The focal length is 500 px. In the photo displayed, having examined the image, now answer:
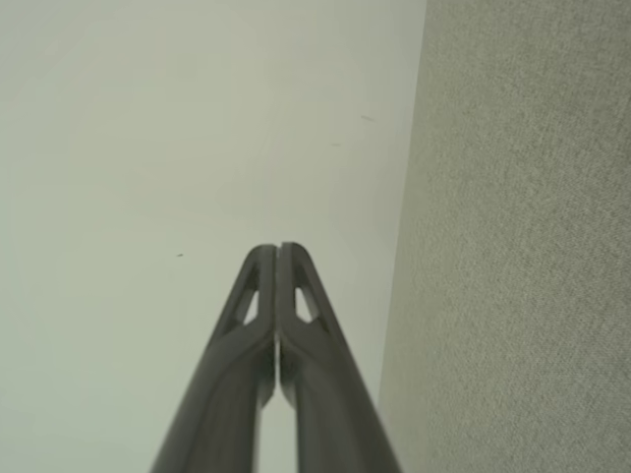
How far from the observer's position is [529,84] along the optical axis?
0.235 metres

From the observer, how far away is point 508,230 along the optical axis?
25.5 centimetres

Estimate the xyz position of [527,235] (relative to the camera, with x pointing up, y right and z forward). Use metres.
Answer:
(0.001, 0.099, 0.237)

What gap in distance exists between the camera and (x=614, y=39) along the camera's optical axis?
0.589ft

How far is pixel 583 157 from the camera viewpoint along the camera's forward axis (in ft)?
0.645

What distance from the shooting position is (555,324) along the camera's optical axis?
0.707ft

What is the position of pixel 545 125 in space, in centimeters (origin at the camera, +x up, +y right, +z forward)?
(4.9, 10.1, 22.3)

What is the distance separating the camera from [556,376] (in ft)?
0.702

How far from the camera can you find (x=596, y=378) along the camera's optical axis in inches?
7.45

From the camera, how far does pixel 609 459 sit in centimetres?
18.3

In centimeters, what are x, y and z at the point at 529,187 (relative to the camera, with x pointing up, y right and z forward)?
(2.3, 9.9, 23.5)

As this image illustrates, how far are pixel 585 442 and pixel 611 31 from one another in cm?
15.5

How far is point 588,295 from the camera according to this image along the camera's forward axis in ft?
0.638
